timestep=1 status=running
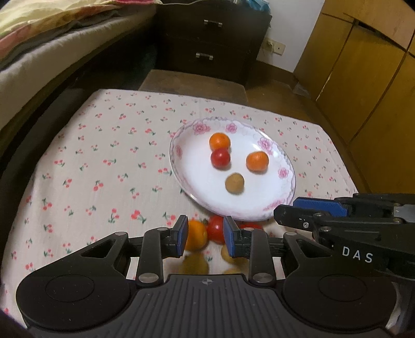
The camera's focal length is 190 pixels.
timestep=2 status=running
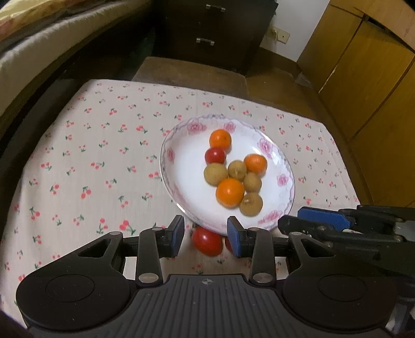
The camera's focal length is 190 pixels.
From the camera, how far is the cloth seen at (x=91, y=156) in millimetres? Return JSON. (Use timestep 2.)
{"answer_mm": 231}
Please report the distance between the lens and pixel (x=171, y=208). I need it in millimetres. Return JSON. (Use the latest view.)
{"answer_mm": 226}
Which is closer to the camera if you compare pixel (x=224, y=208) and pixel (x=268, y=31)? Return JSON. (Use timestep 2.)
{"answer": "pixel (x=224, y=208)"}
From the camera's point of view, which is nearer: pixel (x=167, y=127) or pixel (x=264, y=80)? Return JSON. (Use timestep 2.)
{"answer": "pixel (x=167, y=127)"}
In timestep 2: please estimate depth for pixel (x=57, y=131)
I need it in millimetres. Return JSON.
{"answer_mm": 231}
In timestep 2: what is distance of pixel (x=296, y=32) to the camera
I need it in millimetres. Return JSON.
{"answer_mm": 1005}
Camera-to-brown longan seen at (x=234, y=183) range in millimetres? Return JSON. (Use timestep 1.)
{"answer_mm": 249}
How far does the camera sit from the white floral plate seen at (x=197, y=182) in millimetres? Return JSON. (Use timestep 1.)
{"answer_mm": 254}
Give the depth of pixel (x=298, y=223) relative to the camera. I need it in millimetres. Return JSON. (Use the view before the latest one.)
{"answer_mm": 147}
